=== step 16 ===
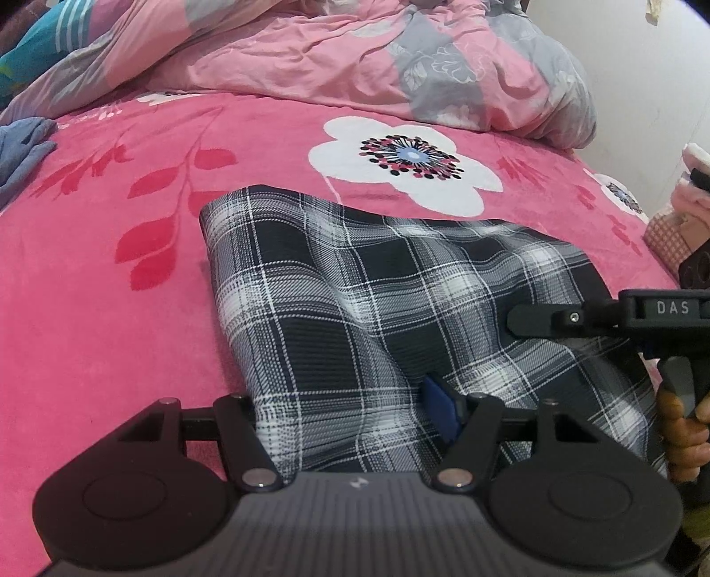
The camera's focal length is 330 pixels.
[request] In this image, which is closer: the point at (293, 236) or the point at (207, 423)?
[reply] That's the point at (207, 423).
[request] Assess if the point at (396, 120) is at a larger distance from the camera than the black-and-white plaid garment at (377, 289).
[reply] Yes
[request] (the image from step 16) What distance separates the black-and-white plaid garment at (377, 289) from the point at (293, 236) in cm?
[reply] They're about 4.8 cm apart.
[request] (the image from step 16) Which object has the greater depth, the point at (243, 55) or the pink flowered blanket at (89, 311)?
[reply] I'd go with the point at (243, 55).
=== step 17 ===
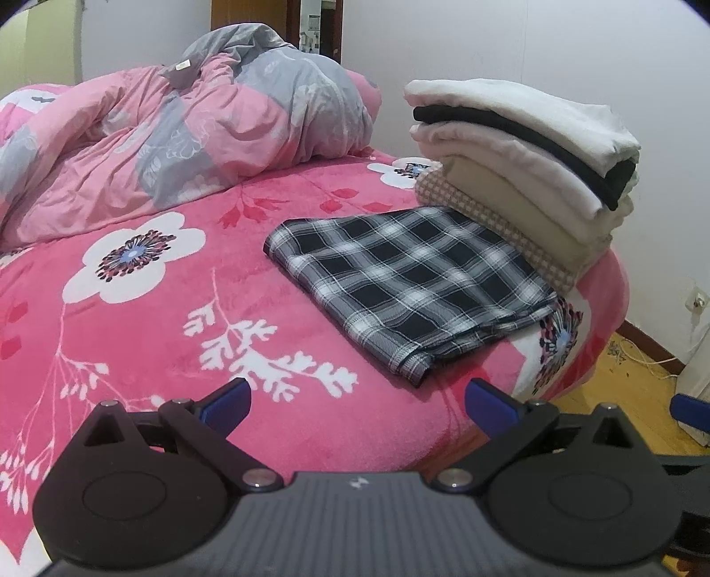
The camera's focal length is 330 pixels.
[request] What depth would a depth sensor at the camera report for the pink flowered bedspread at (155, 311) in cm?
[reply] 31.7 cm.
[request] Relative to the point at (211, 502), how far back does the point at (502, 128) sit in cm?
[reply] 24.9 cm farther.
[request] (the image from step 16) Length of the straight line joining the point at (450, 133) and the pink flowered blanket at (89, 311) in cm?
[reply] Best guess: 52.8 cm.
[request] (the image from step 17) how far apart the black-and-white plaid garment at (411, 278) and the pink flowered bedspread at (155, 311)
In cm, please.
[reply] They're about 28.1 cm apart.
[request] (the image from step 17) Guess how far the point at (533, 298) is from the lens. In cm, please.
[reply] Approximately 33.4 cm.
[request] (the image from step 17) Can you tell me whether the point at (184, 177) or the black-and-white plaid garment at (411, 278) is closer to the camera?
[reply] It looks like the black-and-white plaid garment at (411, 278) is nearer.
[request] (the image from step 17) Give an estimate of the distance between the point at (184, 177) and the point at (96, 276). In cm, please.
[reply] About 26.0 cm.
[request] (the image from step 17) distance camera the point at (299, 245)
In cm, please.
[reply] Close to 38.1 cm.
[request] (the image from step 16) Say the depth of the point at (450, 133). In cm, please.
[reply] About 47.3 cm from the camera.
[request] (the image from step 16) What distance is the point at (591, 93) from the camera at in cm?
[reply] It's 51.0 cm away.
